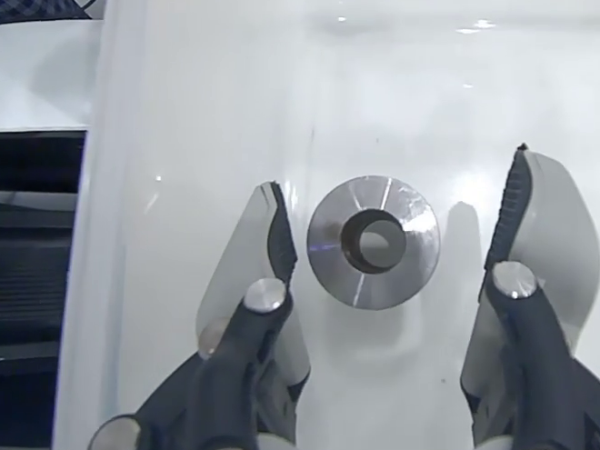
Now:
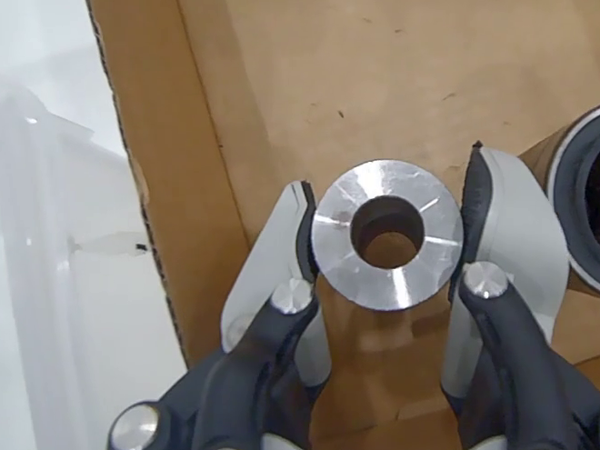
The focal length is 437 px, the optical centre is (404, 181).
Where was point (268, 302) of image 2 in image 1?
on the gripper
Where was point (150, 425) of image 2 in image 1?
on the gripper
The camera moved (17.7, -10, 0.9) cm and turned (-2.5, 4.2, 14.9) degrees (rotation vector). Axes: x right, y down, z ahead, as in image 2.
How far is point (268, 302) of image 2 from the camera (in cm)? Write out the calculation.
In image 1: it moves with the camera, so can't triangulate
Estimated depth: about 8.7 cm
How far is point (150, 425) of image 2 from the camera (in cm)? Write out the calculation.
In image 1: it moves with the camera, so can't triangulate
Estimated depth: about 6.9 cm
